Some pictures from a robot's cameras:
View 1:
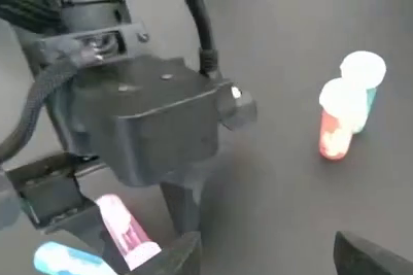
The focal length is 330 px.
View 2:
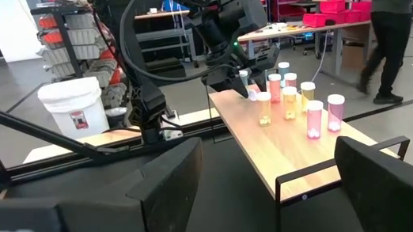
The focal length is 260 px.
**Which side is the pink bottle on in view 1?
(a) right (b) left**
(b) left

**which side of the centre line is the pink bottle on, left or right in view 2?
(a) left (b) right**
(b) right

